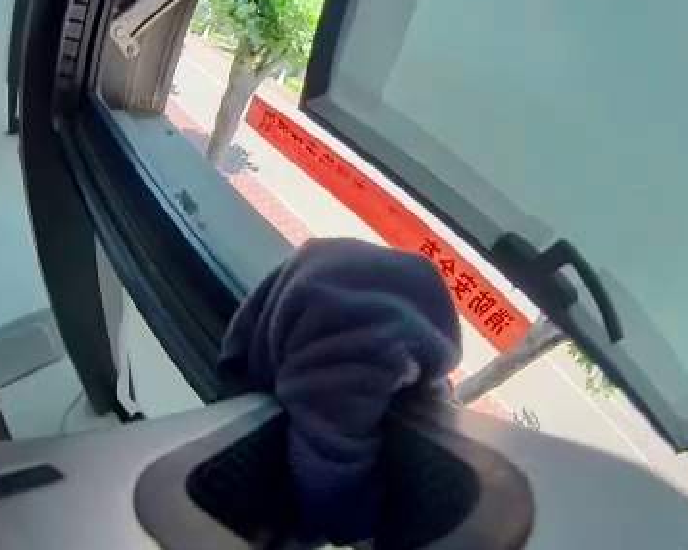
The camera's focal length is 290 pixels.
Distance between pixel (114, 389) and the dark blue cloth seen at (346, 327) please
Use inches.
31.5

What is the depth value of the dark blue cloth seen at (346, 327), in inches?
3.6

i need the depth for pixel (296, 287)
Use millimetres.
97

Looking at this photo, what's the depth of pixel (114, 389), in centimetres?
58.9

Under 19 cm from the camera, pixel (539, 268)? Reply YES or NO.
NO.

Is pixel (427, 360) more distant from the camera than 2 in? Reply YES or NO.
YES.

